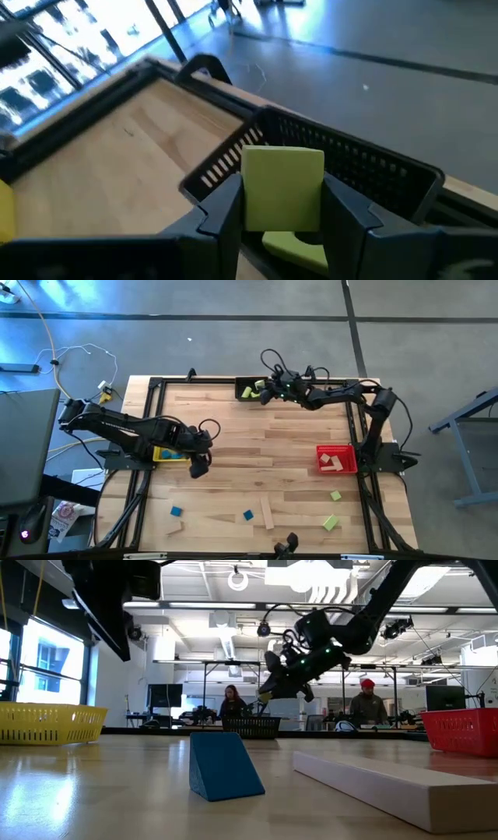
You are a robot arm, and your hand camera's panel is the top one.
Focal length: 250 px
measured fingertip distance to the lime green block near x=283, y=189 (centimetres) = 1.6
